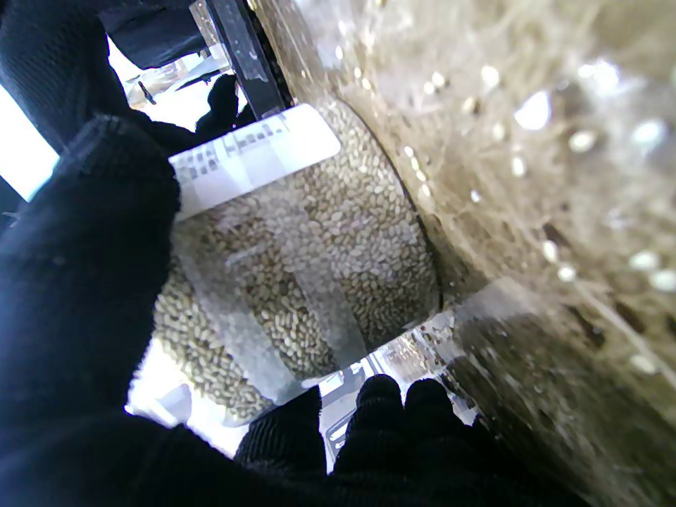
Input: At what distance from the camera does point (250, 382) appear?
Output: about 8.9 cm
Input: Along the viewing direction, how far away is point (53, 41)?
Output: about 17.0 cm
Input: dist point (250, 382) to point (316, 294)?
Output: about 2.5 cm
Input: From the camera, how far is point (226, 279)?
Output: about 8.5 cm
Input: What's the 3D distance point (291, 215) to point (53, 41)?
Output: about 15.8 cm
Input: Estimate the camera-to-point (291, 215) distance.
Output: about 9.2 cm
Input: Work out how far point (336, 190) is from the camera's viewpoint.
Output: about 9.6 cm
